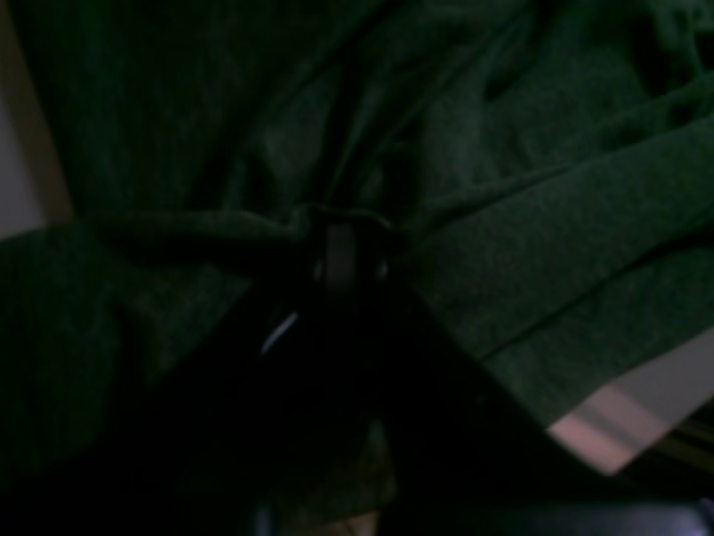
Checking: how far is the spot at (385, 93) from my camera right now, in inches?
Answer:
Approximately 4.8 inches
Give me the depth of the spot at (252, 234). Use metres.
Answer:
Approximately 0.101 metres
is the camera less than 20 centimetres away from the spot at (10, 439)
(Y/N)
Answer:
Y
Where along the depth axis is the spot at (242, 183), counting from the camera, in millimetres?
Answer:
Approximately 108 millimetres
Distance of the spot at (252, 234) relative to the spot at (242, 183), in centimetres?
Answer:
Approximately 1.6 centimetres
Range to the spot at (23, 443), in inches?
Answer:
Approximately 3.4 inches
